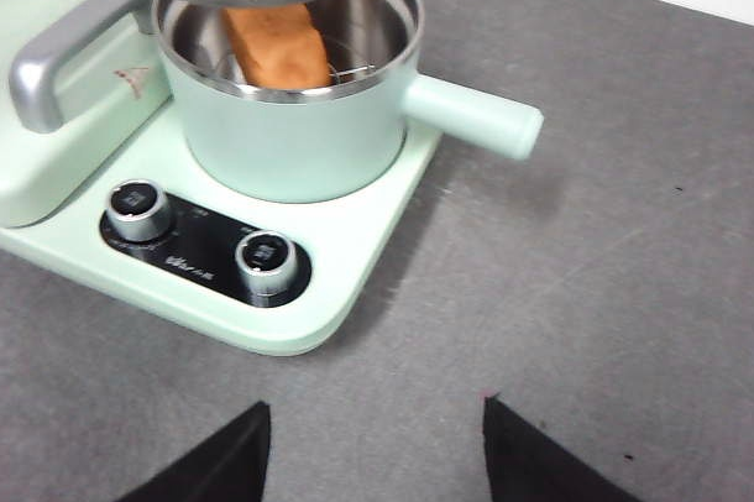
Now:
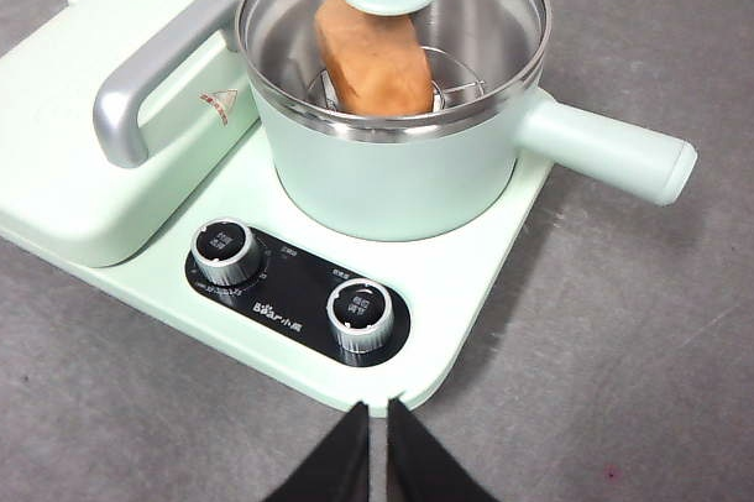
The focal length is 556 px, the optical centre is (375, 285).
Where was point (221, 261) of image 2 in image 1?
[135, 216]
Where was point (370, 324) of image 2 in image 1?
[275, 267]
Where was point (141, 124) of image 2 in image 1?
[56, 93]
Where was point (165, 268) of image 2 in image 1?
[79, 228]
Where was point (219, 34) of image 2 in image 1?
[132, 15]
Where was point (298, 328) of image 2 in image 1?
[209, 277]
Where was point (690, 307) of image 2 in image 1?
[552, 263]
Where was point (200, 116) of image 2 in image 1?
[114, 89]
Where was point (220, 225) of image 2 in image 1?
[133, 185]
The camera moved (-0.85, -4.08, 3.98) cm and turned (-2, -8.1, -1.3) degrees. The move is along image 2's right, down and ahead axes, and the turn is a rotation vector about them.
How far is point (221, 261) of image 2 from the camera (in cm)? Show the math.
In image 1: (135, 216)
Lens distortion: small
With the camera's turn undone = (135, 216) rotated by (2, 8.1, 1.3) degrees = (224, 196)
Shift in y = 196 - 261 = -65 px
Pixels from centre = 196 - 285 = -89 px
Depth = (focal length * move down - pixels from centre * move ahead) / shift = (556 * (-4.08) - (-89) * 3.98) / (-65) = (-2268.48 - (-354.22)) / (-65) = -1914.26 / (-65) = 29.5 cm
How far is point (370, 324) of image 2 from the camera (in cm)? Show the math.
In image 1: (275, 267)
Lens distortion: small
With the camera's turn undone = (275, 267) rotated by (2, 8.1, 1.3) degrees = (355, 247)
Shift in y = 247 - 324 = -77 px
Pixels from centre = 247 - 285 = -38 px
Depth = (focal length * move down - pixels from centre * move ahead) / shift = (556 * (-4.08) - (-38) * 3.98) / (-77) = (-2268.48 - (-151.24)) / (-77) = -2117.24 / (-77) = 27.5 cm
